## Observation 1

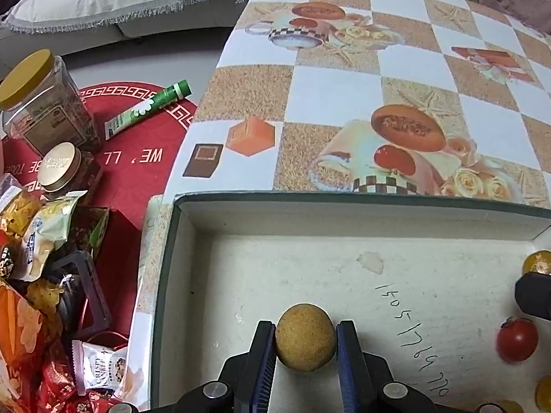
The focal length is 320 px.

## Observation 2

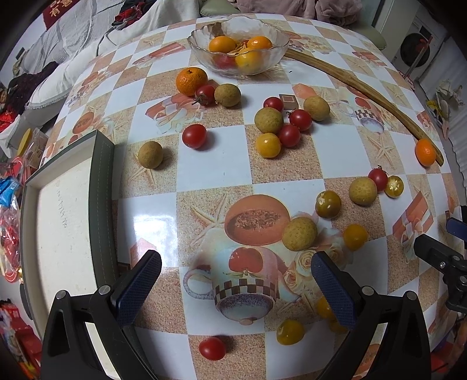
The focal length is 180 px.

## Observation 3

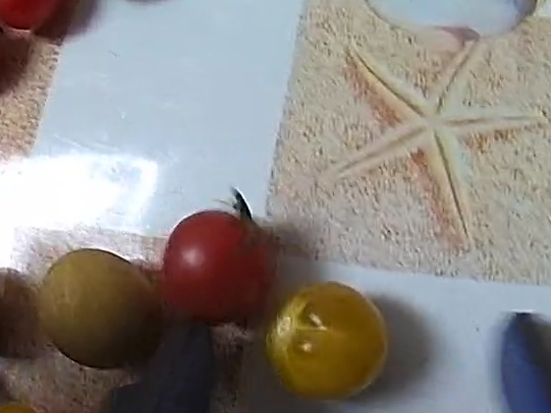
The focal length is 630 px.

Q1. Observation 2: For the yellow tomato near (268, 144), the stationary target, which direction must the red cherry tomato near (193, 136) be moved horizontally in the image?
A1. right

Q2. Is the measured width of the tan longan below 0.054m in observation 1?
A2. yes

